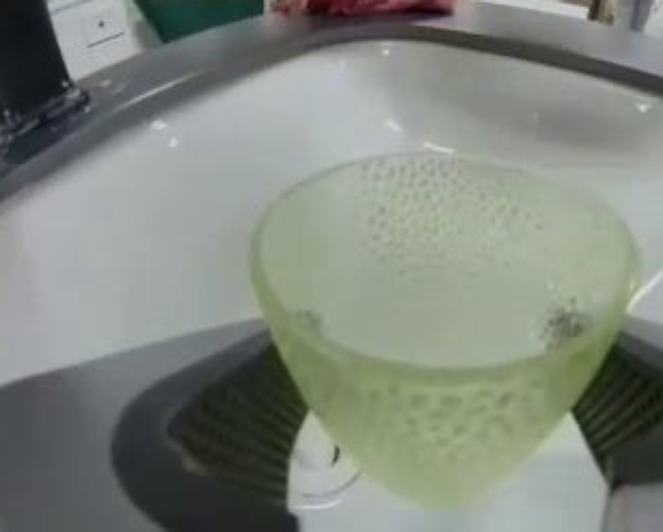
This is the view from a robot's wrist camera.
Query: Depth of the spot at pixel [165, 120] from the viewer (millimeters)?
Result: 150
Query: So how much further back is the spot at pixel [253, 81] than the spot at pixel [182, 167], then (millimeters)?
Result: 24
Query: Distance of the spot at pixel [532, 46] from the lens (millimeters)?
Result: 149
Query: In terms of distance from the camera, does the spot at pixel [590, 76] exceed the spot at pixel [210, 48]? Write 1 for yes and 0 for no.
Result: 0
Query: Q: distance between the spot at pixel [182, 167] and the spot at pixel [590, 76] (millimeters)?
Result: 242
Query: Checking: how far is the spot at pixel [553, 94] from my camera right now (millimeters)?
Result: 148
